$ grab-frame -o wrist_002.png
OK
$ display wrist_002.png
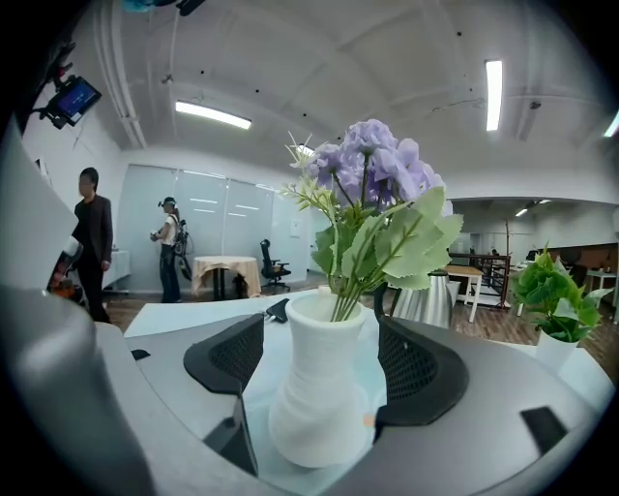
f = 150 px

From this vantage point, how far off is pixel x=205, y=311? 0.41m or so.
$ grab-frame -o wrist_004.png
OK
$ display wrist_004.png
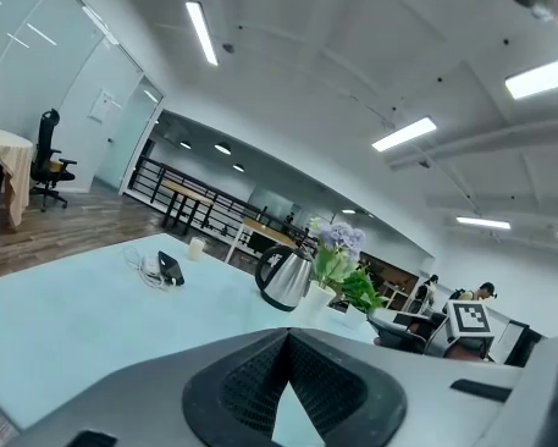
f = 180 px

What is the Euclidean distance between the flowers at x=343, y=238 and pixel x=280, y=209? Just about 4.46m.
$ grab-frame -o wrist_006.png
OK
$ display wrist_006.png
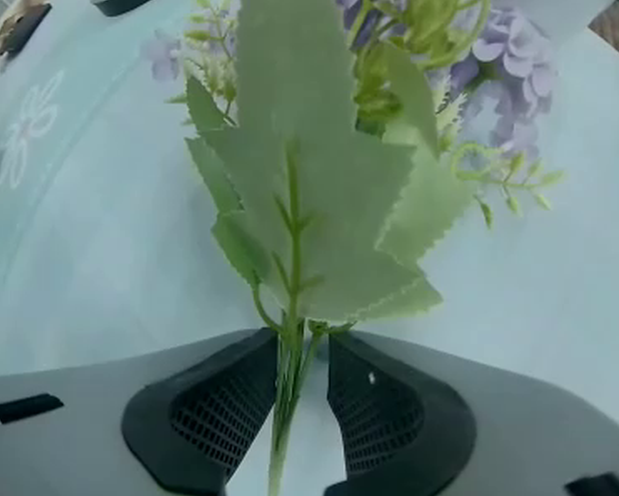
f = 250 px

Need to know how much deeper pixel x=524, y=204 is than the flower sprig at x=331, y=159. Just about 0.04m.
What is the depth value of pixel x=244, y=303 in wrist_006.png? 0.11m from the camera.
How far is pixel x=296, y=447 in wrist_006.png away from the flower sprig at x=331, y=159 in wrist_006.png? They're about 0.12m apart.
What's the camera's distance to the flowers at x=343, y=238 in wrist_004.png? 0.39m or so.
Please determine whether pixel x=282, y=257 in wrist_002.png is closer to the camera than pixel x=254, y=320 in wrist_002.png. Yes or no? No
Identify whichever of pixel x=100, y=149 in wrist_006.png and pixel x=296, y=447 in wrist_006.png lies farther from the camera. Pixel x=100, y=149 in wrist_006.png is further.
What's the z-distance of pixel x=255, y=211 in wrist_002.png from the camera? About 3.36m.
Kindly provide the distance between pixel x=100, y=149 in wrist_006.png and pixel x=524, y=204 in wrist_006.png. Best guess: 0.26m.
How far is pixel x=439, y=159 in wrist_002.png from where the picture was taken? About 2.32m from the camera.
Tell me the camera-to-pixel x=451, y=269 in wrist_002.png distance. Roughly 1.84m from the viewpoint.
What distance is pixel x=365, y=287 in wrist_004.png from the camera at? Close to 0.71m.
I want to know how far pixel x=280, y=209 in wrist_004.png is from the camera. Approximately 4.83m.
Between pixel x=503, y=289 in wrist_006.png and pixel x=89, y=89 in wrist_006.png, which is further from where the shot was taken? Pixel x=89, y=89 in wrist_006.png lies farther out.
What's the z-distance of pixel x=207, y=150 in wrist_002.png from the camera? Depth: 2.44m.
